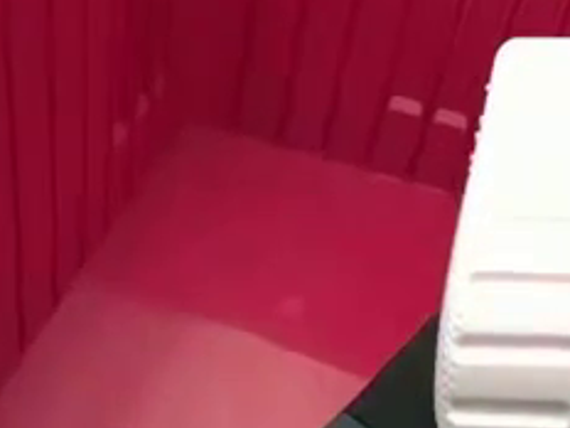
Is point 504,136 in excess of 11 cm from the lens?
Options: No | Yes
No

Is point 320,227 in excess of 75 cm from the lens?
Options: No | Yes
No

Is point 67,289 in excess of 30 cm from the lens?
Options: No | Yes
Yes

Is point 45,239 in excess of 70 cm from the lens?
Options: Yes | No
No

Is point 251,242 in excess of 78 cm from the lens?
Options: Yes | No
No

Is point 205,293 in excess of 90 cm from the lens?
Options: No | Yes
No

